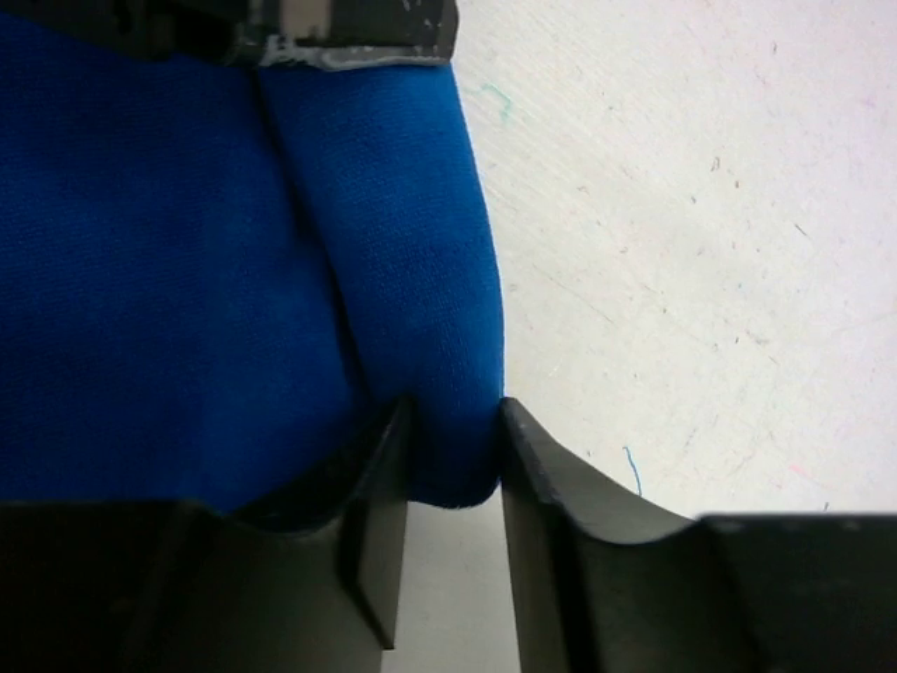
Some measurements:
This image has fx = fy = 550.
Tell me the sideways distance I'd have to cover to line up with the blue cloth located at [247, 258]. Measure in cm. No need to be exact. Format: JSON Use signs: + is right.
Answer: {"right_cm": -5}
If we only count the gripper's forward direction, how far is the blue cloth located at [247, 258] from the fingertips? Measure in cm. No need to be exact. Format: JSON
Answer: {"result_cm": 3}
